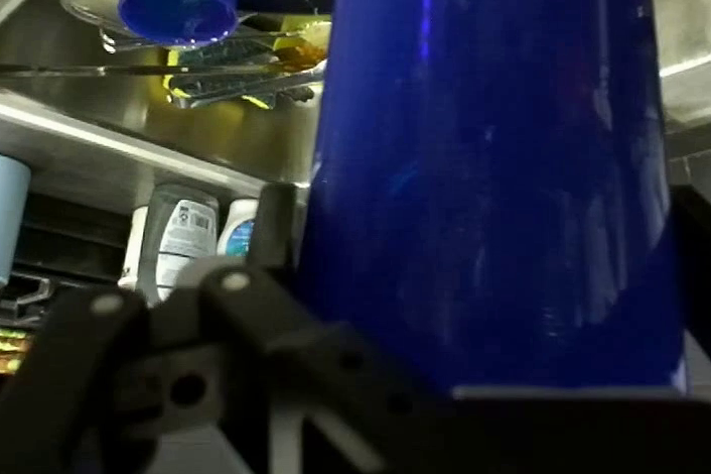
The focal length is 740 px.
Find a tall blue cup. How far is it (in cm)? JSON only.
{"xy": [488, 252], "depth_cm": 12.2}
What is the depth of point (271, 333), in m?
0.104
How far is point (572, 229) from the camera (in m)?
0.123
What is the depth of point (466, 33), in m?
0.134
